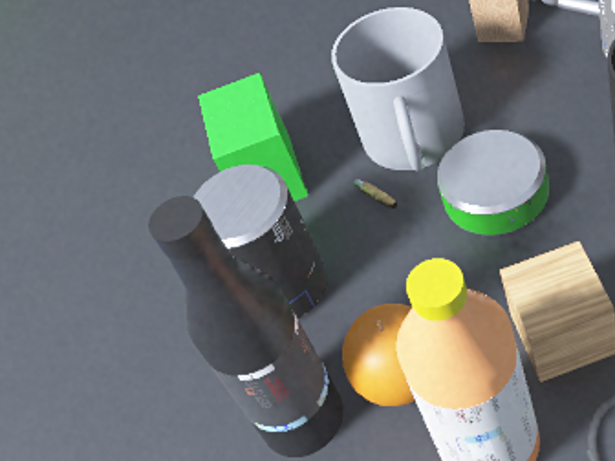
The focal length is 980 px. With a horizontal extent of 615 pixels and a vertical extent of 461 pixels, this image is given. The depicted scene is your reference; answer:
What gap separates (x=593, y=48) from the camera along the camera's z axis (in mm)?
832

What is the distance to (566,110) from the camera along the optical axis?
79.8 cm

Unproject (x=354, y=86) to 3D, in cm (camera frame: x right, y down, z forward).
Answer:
(3.6, -11.1, 74.9)

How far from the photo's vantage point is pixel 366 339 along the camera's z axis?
0.649 m

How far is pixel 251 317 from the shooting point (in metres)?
0.571

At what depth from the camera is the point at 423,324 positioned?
519 millimetres

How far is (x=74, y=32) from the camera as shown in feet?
3.497

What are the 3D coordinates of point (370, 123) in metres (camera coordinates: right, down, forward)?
(0.051, -0.086, 0.777)

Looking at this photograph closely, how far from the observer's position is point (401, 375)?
639 millimetres

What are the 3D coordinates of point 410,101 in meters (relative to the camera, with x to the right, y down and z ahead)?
(0.080, -0.100, 0.748)

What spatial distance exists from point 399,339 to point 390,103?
0.830ft

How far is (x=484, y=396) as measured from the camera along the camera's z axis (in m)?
0.536

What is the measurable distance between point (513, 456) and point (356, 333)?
0.130 meters

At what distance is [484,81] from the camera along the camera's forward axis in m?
0.846

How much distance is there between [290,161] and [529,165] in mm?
193
